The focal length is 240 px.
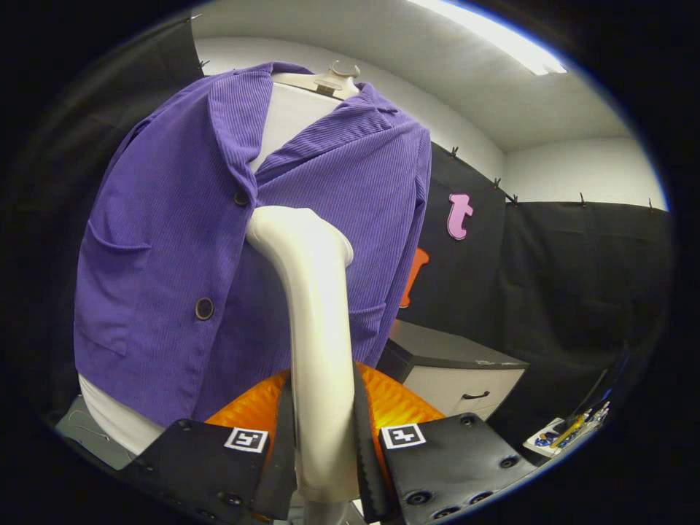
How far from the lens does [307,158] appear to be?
0.774 feet

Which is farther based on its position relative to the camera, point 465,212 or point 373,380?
point 465,212

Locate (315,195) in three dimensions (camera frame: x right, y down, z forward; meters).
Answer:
(-0.035, -0.081, 0.237)

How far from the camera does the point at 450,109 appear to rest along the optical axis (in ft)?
6.50

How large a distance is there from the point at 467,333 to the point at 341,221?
1.20 metres

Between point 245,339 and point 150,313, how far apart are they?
0.10m

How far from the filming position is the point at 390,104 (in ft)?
1.01

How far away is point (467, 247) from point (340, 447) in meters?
1.25

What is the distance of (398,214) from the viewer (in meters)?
0.28

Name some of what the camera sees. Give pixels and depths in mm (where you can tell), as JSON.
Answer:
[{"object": "white shirt", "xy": [292, 117], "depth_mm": 247}, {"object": "purple corduroy jacket", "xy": [168, 240], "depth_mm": 181}, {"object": "pale hanger", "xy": [335, 78]}, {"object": "drawer", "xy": [460, 376], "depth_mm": 360}, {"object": "garment steamer", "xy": [313, 321], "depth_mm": 116}]

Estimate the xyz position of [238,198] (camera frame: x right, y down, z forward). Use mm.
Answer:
(-103, -70, 198)

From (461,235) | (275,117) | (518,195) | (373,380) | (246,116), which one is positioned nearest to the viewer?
(373,380)

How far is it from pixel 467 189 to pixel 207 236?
1.35 metres

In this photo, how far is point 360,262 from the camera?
25.4 centimetres

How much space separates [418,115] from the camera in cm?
181.2

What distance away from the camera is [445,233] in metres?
1.10

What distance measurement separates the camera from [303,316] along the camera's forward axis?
0.387 ft

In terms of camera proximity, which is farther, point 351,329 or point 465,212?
point 465,212
